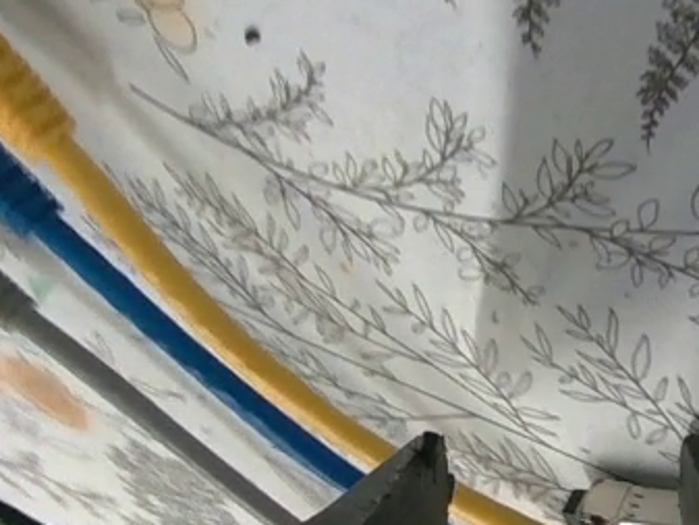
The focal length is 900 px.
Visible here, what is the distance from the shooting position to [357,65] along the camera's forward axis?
13.3 centimetres

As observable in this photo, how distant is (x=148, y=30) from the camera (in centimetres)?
15.5

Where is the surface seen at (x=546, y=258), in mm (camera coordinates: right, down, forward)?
(30, -1, 133)

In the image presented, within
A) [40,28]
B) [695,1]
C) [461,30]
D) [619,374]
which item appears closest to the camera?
[695,1]

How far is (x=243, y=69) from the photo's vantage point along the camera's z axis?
14.8cm

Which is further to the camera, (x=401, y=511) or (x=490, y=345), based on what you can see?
(x=490, y=345)

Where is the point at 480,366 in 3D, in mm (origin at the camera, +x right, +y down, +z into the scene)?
(23, 18, 159)

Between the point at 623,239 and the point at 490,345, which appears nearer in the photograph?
the point at 623,239

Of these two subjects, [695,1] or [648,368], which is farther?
[648,368]

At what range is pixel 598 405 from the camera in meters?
0.147

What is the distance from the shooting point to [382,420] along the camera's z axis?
0.622 ft

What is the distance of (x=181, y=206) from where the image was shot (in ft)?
0.596

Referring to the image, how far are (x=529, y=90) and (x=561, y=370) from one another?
0.170 ft

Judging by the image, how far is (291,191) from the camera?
159 mm

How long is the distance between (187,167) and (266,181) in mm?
18

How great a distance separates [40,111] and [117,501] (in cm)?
19.0

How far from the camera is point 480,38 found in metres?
0.117

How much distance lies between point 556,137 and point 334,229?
5.1cm

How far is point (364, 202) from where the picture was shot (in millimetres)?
150

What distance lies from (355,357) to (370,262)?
0.094 feet

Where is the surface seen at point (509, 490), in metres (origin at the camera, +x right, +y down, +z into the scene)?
(0.032, 0.047, 0.179)

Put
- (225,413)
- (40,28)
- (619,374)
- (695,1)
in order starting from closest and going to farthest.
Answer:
1. (695,1)
2. (619,374)
3. (40,28)
4. (225,413)

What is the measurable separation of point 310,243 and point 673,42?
0.081m
